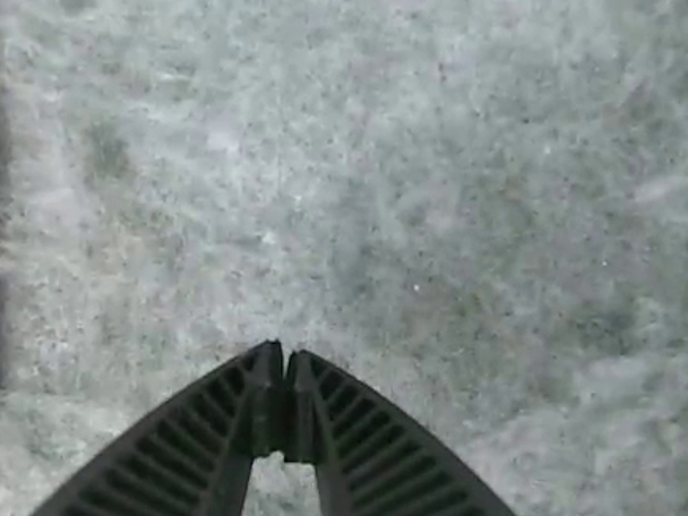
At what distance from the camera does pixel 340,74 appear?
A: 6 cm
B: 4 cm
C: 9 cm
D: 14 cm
D
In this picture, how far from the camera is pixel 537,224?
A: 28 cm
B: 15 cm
B
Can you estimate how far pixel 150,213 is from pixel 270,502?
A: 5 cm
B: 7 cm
B
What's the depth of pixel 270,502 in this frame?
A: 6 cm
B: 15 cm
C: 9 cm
B
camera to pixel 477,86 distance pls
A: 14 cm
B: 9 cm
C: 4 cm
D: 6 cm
A
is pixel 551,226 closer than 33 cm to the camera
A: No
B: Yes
B
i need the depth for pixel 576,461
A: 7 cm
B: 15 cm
B
